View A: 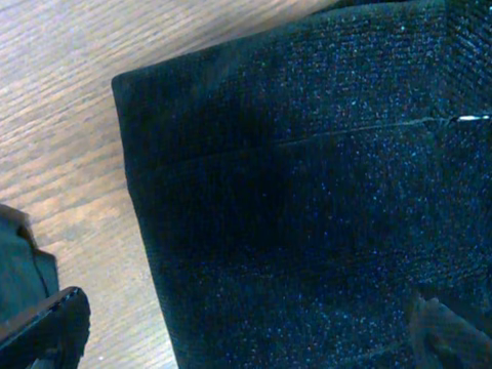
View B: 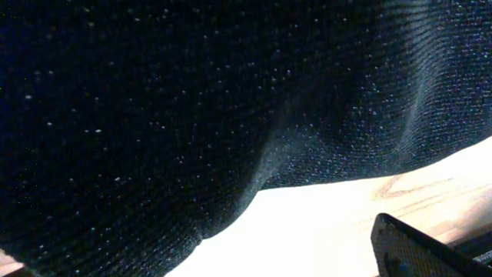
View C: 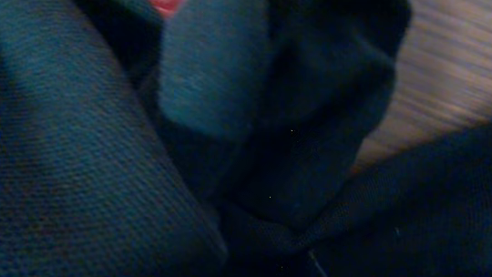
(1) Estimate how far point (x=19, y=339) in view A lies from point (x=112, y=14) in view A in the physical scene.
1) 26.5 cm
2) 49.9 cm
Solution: 1)
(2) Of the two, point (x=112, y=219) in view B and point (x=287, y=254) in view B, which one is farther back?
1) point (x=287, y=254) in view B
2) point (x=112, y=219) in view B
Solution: 1)
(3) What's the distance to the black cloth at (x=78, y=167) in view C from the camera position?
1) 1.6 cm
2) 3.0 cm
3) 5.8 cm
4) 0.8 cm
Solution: 3)
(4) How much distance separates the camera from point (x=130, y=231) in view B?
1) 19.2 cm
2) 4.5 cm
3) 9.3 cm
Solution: 3)
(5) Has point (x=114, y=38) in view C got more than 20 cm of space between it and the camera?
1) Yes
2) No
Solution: 2)
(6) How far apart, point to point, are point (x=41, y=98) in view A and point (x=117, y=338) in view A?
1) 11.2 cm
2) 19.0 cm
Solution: 2)
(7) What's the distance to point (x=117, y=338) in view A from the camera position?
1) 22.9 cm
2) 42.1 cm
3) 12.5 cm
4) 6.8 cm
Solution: 1)
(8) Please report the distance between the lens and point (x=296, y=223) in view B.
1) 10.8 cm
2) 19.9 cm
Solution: 2)
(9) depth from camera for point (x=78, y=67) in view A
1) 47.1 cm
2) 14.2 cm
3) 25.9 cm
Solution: 3)
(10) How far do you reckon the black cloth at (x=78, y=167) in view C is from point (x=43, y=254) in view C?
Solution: 1.8 cm
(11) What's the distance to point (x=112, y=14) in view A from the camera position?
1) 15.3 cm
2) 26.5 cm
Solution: 2)
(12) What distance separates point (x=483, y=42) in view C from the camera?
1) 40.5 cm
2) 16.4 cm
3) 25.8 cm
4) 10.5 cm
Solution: 4)
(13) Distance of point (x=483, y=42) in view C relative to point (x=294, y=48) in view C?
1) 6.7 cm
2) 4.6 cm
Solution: 1)
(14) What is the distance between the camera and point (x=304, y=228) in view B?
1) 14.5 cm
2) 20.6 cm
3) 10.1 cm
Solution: 2)
